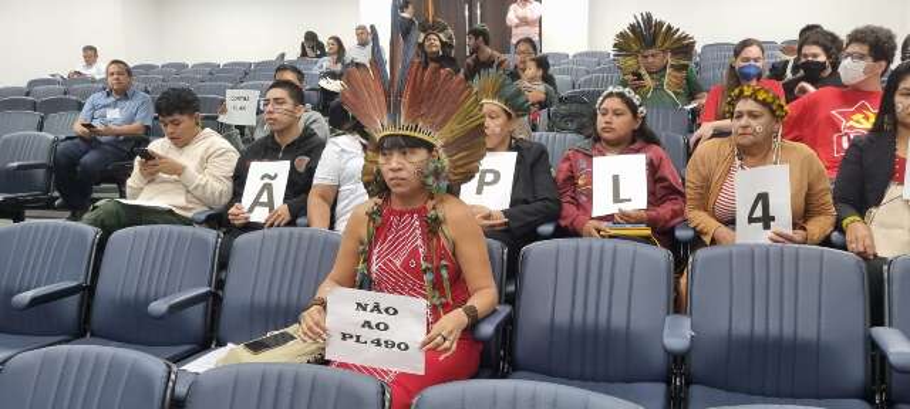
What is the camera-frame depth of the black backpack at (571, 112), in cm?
484.4
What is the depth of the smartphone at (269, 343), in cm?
250.6
